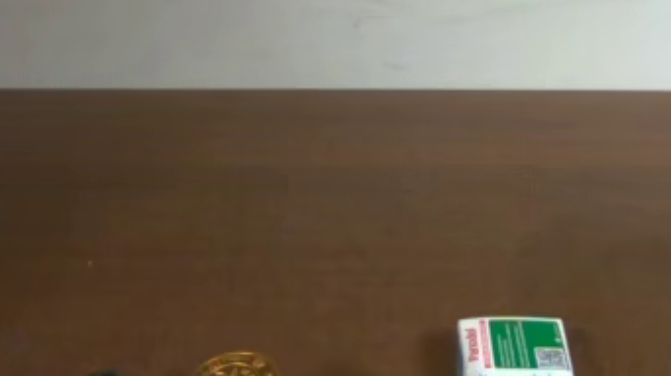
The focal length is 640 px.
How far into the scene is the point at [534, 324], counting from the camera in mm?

297 mm.

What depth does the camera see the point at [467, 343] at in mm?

292 mm.

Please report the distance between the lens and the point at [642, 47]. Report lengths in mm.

568 mm.

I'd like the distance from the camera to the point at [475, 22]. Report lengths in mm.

584 mm.

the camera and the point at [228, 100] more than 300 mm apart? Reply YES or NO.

YES.

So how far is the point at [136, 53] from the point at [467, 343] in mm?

488 mm.

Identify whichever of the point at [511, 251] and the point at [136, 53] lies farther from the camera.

The point at [136, 53].

